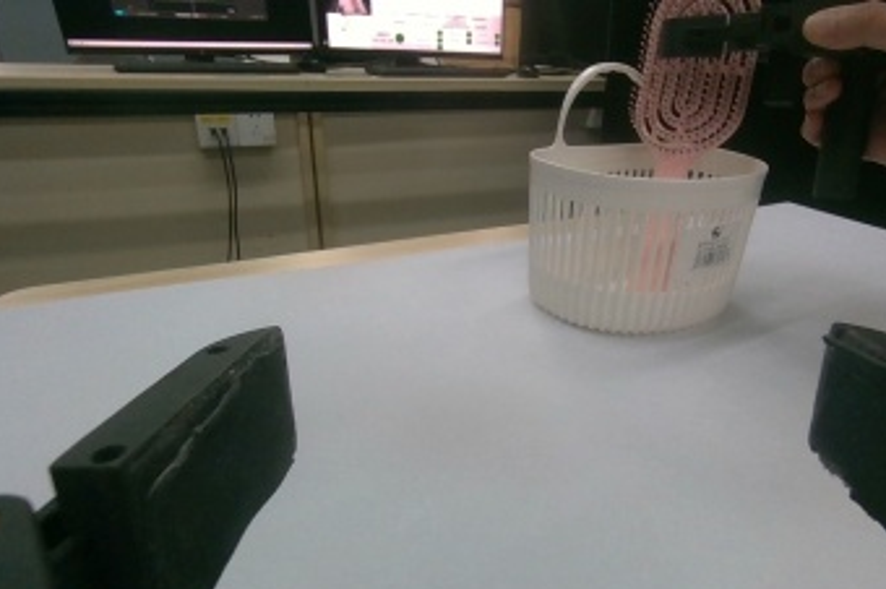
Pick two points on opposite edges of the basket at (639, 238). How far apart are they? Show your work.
True size ≈ 13.9 cm
Opposite edges: (530, 175), (746, 236)
Size in pixels = √((746 − 530)² + (236 − 175)²) = 224 px
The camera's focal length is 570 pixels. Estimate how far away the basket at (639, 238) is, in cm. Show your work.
Distance = focal length × true size ÷ size in pixels = 570 × 13.9 ÷ 224 = 35.4 cm
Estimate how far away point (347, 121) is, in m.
1.447
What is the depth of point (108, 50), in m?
1.436
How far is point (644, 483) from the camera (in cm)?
23.8
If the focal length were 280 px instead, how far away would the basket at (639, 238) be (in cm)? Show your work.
Distance = focal length × true size ÷ size in pixels = 280 × 13.9 ÷ 224 = 17.4 cm
